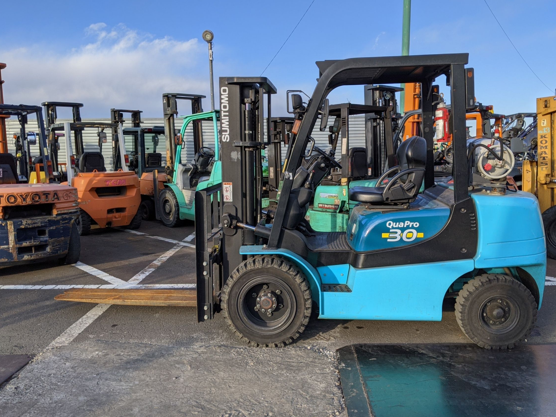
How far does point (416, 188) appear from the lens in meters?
4.21

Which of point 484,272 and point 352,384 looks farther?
point 484,272

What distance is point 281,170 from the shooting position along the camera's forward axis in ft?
30.4

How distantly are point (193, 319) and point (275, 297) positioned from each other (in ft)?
3.99

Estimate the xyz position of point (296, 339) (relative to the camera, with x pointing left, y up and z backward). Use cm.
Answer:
(-17, -121, -420)

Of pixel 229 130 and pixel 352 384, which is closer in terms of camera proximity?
pixel 352 384

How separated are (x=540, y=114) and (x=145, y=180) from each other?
9391 mm

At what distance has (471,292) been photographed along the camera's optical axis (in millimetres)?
3915

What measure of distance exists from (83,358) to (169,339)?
750 mm

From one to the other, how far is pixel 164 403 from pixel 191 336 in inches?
46.2

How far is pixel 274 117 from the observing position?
10575mm

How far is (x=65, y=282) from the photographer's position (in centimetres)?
626

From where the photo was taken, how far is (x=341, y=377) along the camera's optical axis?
352 centimetres

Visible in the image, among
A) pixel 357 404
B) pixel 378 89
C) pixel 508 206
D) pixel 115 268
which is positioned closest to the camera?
pixel 357 404

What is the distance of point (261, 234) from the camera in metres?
4.22

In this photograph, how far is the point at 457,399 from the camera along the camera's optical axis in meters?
3.16

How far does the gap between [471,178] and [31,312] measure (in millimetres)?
4805

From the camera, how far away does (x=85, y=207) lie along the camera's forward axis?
941 cm

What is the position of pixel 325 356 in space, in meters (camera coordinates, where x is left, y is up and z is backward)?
(-0.40, -1.27, -3.89)

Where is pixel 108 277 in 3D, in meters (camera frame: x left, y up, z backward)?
(2.39, -0.97, -6.47)

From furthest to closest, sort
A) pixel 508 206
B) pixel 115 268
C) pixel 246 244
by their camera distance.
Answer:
pixel 115 268 → pixel 246 244 → pixel 508 206

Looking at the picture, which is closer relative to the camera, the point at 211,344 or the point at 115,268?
the point at 211,344

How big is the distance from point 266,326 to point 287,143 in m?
7.22
